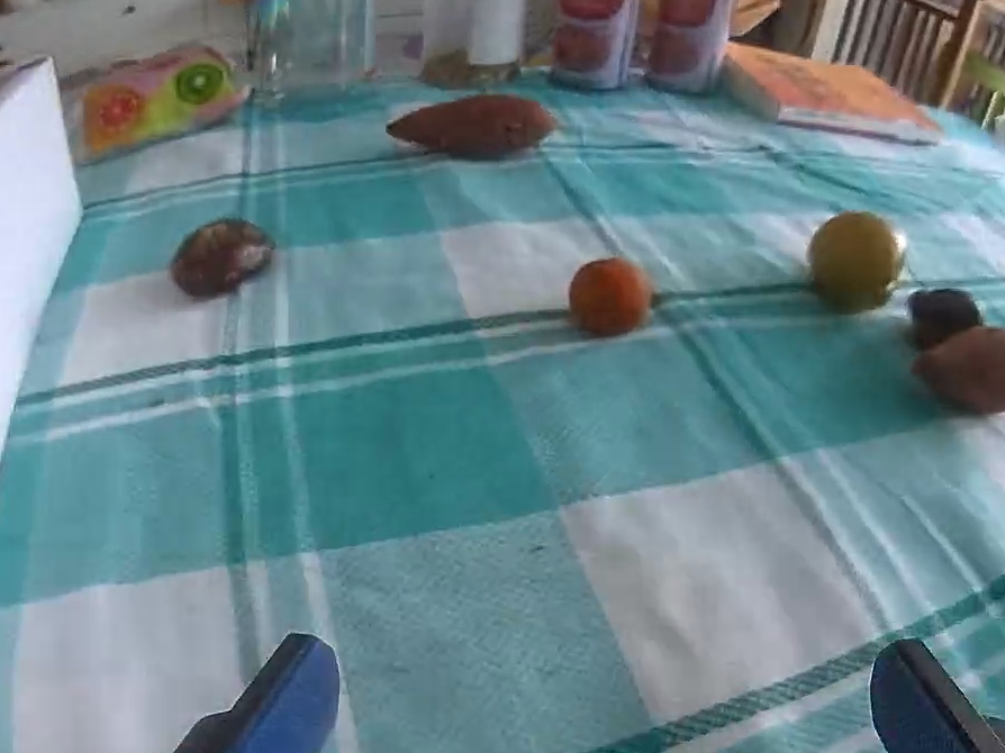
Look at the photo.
### Which is nearer the left edge of the frame, the book or the orange at x=612, y=296?
the orange

### If the dark wrinkled fruit at x=225, y=251 and the orange at x=612, y=296 are sorted by x with reverse=False, which ends up last, the orange at x=612, y=296 or the dark wrinkled fruit at x=225, y=251?
the orange

### Cutting a strip off one side of this photo to lose the book but keep the dark wrinkled fruit at x=225, y=251, which side should I cut, left or right?
right

### Considering only the dark wrinkled fruit at x=225, y=251 and the book, is the book in the background or the foreground?
the background

### Which of the book or the dark wrinkled fruit at x=225, y=251 could the wrist camera touch with a longer straight move?
the book

